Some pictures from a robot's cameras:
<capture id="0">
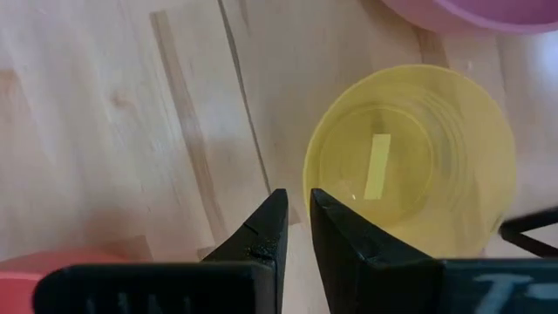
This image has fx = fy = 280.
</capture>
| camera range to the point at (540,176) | 20.0cm |
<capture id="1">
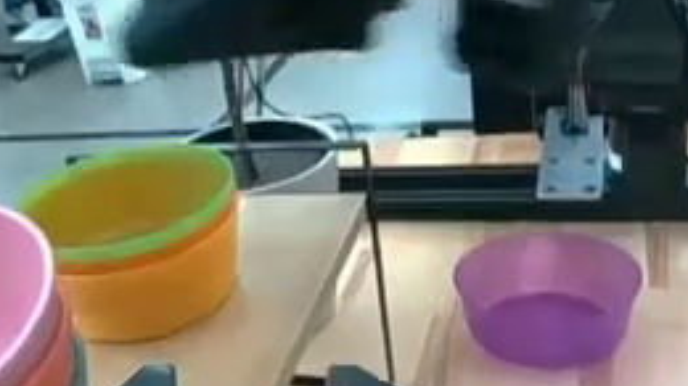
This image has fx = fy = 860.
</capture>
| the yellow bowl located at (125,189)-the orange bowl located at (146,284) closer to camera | the orange bowl |
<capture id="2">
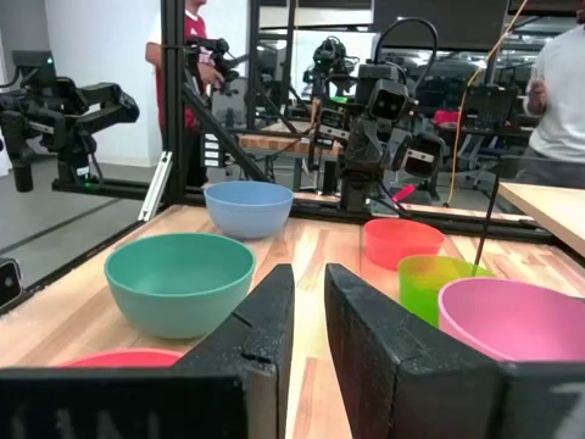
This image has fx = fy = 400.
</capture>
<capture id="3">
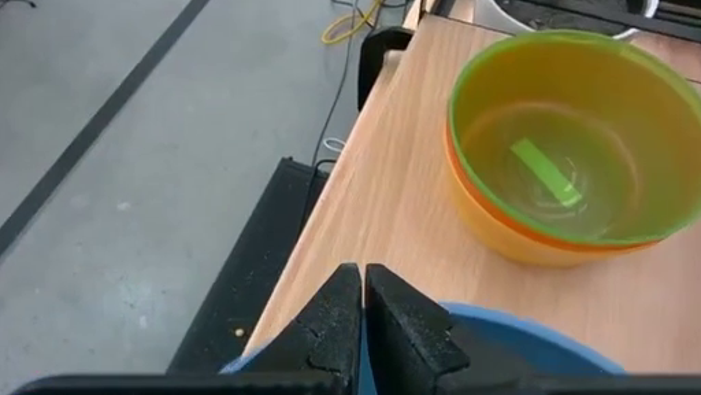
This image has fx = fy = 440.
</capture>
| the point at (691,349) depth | 22.1cm |
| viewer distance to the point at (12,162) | 142.3cm |
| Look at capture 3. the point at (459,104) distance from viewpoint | 22.7cm |
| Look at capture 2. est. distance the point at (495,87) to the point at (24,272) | 389.0cm |
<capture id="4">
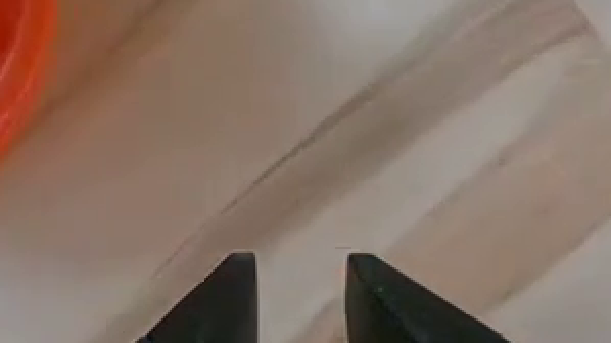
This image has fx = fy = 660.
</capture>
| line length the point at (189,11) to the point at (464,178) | 9.5cm |
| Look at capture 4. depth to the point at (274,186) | 19.2cm |
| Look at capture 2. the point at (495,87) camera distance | 351.6cm |
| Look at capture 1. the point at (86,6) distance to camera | 390.1cm |
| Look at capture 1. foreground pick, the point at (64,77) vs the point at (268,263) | the point at (268,263) |
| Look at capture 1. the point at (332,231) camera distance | 48.5cm |
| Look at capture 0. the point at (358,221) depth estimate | 7.8cm |
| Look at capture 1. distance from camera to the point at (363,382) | 10.1cm |
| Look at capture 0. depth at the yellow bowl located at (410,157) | 19.3cm |
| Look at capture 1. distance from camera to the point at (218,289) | 41.8cm |
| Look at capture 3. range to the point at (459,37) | 31.7cm |
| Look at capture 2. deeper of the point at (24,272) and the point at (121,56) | the point at (121,56) |
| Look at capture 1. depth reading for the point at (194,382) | 37.4cm |
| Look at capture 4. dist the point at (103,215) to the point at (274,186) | 5.0cm |
